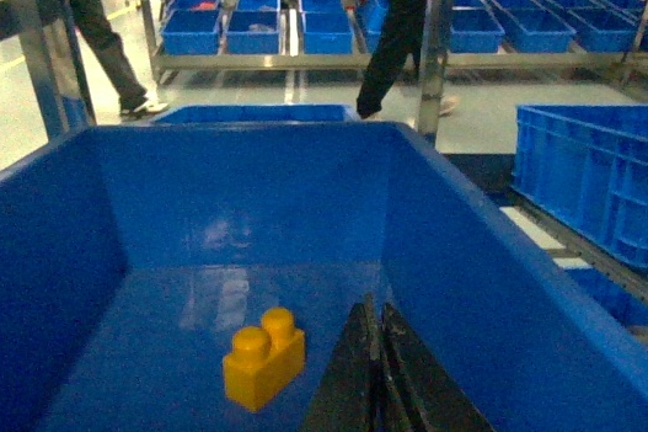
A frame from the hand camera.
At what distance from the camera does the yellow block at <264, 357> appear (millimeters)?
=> about 372 mm
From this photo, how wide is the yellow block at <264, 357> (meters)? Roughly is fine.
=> about 0.07 m
